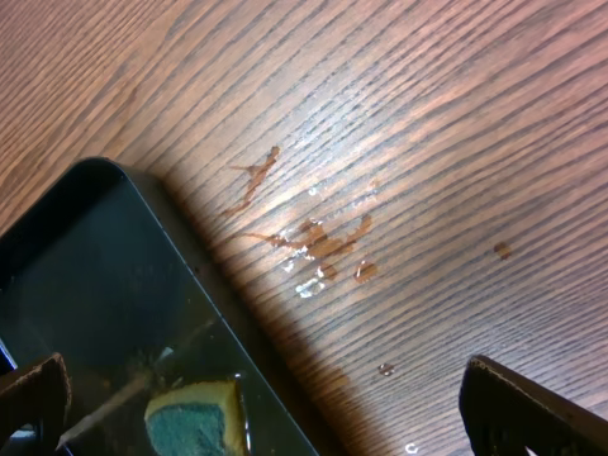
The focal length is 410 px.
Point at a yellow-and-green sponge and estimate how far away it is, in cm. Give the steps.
Position in the image: (196, 413)
Endpoints: (145, 418), (245, 418)
Size in pixels = 245 − 145 = 100 px
Real size ≈ 5.7 cm
Distance from the camera = focal length × real size / size in pixels = 410 × 5.7 / 100 = 23.4 cm
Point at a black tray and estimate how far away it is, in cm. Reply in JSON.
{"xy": [76, 290], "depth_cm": 26.6}
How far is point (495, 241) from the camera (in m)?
0.198
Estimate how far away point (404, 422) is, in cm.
22.0
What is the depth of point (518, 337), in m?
0.200
